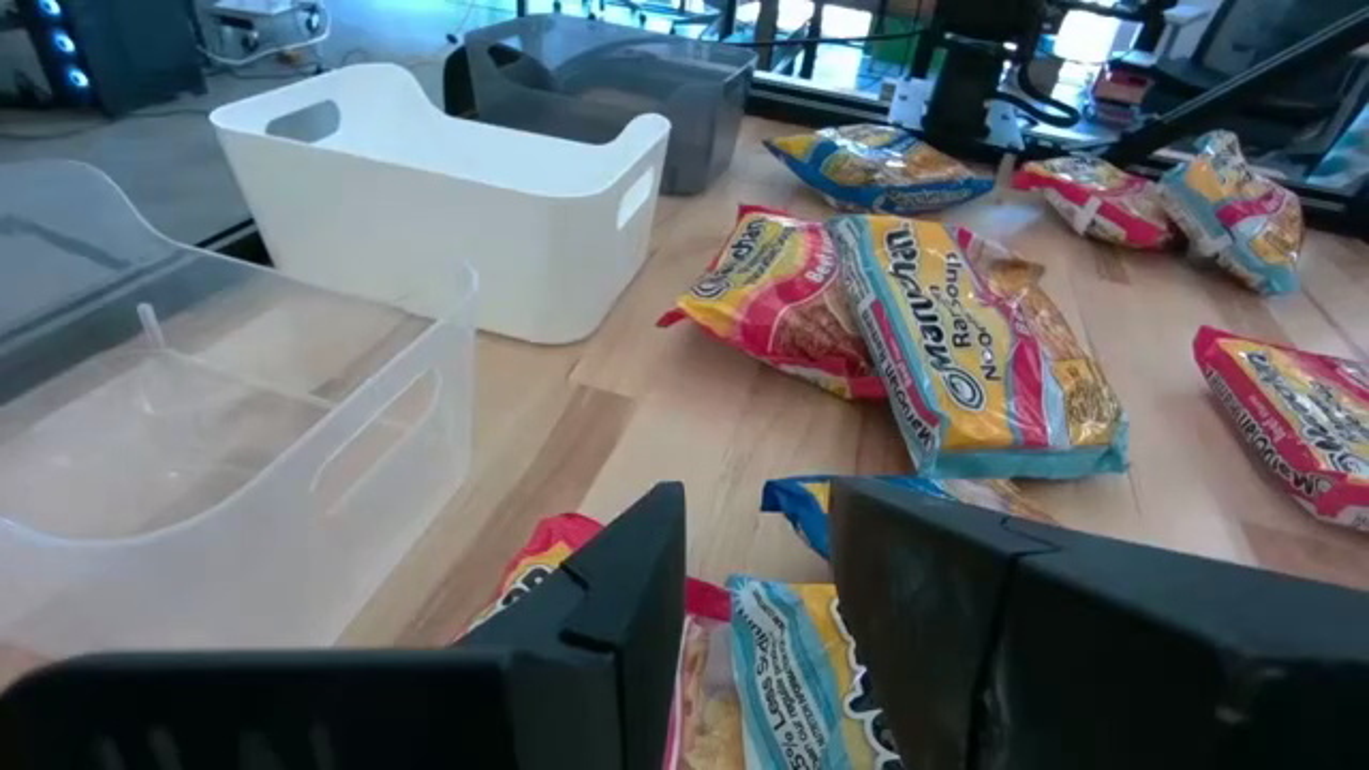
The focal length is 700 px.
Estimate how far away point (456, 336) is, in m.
0.231
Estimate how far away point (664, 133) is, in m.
0.371
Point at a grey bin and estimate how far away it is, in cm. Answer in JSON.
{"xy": [572, 73], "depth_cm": 60.3}
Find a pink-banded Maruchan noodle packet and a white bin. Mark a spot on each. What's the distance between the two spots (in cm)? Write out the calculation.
Pink-banded Maruchan noodle packet: pixel (1290, 392), depth ≈ 32.7 cm
White bin: pixel (392, 189), depth ≈ 30.4 cm
Difference in the image plane ≈ 42.8 cm
Depth difference = 32.7 − 30.4 = 2.3 cm
Total distance = √(difference in the image plane² + depth difference²) = √(42.8² + 2.3²) = 42.9 cm
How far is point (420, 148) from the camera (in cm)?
42.7
